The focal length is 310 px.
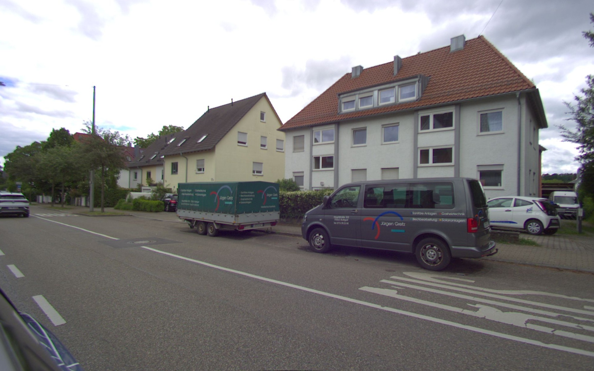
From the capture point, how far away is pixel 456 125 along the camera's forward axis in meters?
20.0

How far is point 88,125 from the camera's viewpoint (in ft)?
77.7

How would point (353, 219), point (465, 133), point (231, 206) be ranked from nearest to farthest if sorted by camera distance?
1. point (353, 219)
2. point (231, 206)
3. point (465, 133)

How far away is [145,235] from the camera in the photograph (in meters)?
12.4

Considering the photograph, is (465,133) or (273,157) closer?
(465,133)

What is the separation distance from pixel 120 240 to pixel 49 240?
2387 millimetres

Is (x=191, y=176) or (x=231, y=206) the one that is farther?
(x=191, y=176)

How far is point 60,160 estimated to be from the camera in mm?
32497

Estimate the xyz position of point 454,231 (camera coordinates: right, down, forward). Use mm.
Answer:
(3257, 917, 6227)

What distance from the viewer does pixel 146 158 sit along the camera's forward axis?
49.4 meters

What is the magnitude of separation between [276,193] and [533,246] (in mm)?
8251

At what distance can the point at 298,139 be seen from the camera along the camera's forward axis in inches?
967

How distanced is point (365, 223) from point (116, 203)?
118ft

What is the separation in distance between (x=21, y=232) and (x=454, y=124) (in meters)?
20.9

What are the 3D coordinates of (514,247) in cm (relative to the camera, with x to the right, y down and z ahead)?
(616, 169, 858)

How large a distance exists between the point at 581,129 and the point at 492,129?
9380mm

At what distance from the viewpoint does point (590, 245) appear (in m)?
9.27

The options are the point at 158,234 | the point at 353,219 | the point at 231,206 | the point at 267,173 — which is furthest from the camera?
the point at 267,173

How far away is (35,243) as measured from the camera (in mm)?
9707

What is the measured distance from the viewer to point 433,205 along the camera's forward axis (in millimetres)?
6563

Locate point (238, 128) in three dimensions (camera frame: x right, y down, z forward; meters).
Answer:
(-5.20, -5.23, 29.88)

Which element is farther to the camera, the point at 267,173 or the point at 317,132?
the point at 267,173

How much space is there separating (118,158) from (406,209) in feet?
76.9
